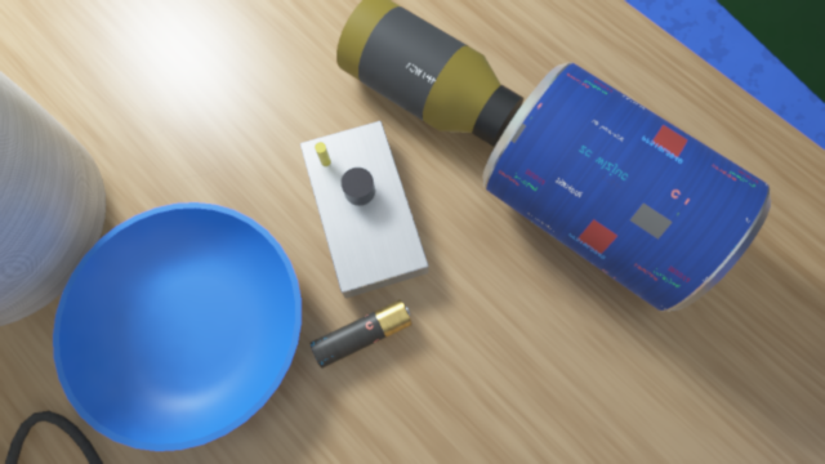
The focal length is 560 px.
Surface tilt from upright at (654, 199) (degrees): 68
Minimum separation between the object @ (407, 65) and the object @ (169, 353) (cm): 9.7
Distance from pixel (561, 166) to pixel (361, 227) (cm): 10.5
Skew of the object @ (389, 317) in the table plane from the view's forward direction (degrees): 66
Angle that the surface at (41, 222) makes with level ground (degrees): 88
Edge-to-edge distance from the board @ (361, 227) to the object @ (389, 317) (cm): 1.0
